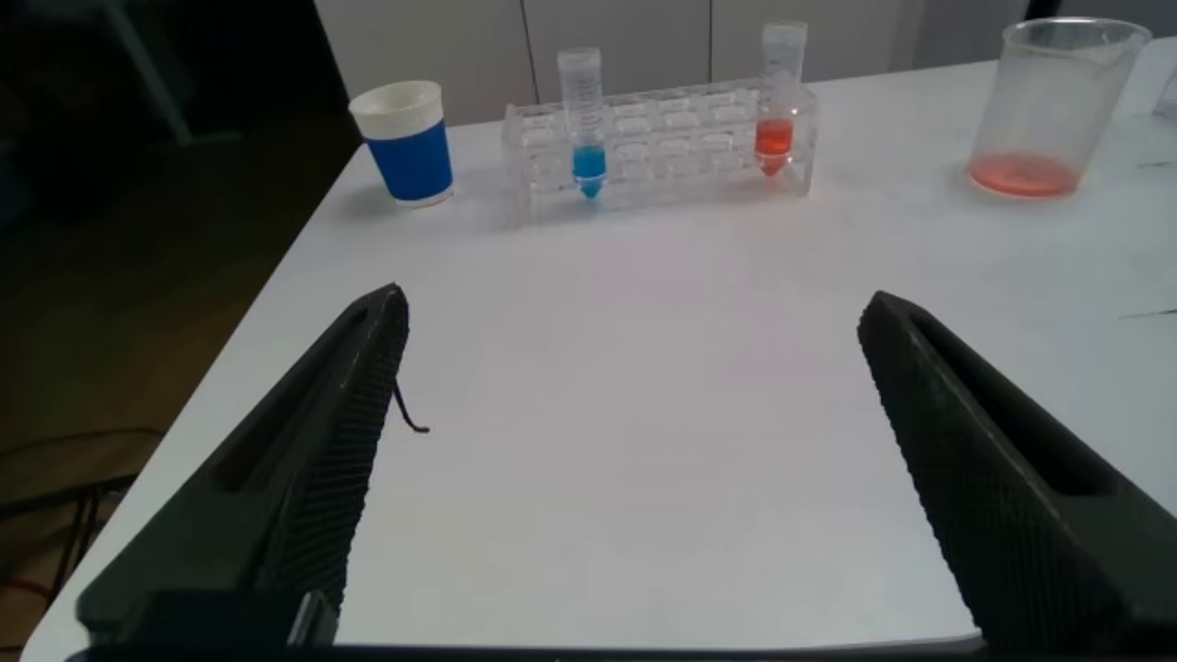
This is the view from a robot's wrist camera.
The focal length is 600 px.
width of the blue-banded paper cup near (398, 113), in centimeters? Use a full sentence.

To grasp the blue-banded paper cup near (398, 113), the gripper must open about 6.4 centimeters.

